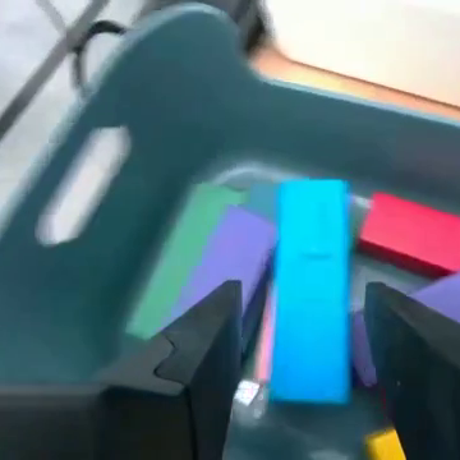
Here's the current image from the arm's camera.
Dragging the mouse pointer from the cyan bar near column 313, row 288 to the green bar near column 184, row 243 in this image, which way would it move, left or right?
Left

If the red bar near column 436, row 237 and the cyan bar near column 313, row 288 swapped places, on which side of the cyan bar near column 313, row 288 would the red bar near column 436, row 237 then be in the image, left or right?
Left

